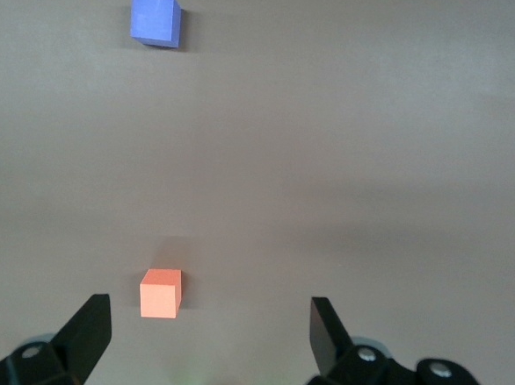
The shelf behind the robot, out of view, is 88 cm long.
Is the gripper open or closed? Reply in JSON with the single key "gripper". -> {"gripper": "open"}
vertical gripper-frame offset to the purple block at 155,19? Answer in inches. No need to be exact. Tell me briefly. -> 10 inches up relative to the gripper axis.
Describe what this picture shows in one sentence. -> Two black gripper fingers reach in from the bottom of the view over a plain grey surface with an orange block and a blue block on it.
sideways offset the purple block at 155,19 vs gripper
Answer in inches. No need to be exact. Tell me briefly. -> My estimate is 4 inches left.
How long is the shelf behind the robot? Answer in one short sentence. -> The shelf is 88 cm long.
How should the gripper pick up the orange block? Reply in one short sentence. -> Center the fingers over it and close them gently on two opposite sides.
